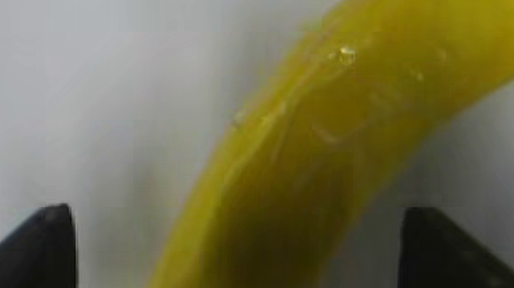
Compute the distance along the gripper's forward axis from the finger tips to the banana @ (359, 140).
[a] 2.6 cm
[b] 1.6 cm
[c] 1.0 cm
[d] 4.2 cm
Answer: a
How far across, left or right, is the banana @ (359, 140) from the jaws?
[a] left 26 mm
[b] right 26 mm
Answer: b
